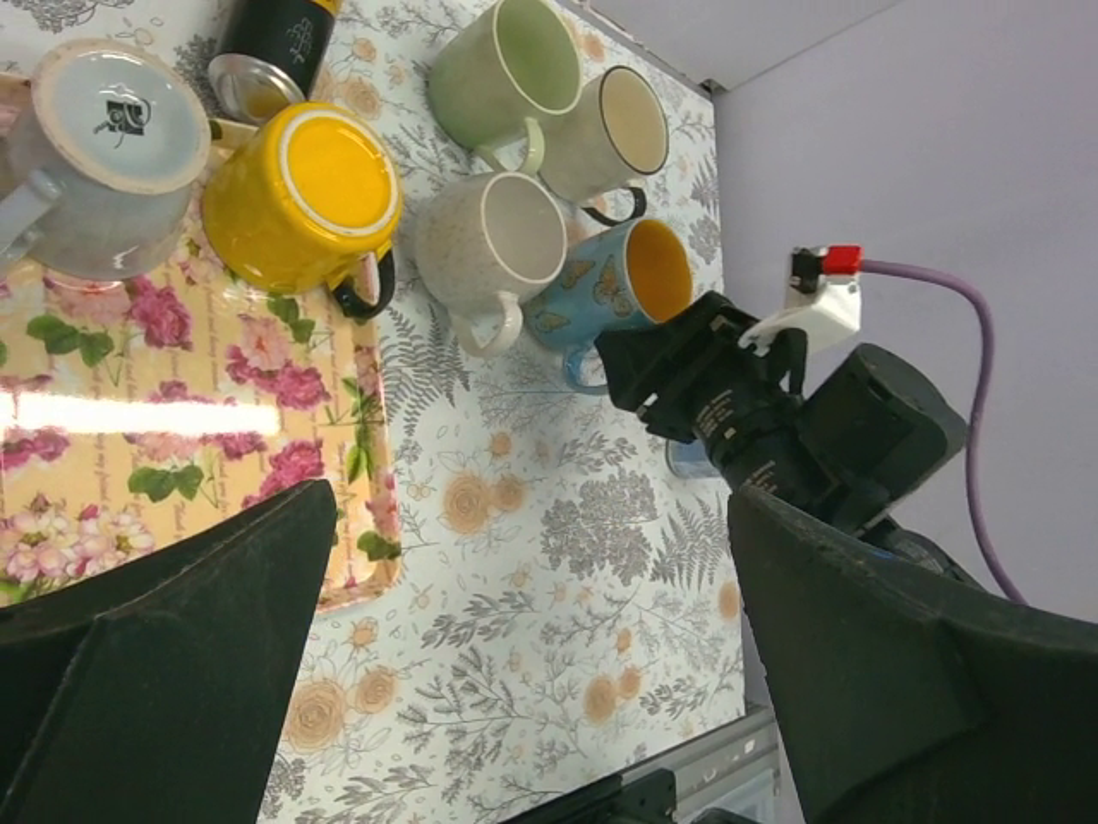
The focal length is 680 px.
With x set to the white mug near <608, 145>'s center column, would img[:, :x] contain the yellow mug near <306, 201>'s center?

yes

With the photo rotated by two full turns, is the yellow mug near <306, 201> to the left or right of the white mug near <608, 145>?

left

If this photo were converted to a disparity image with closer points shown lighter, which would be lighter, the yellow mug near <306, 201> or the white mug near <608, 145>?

the yellow mug

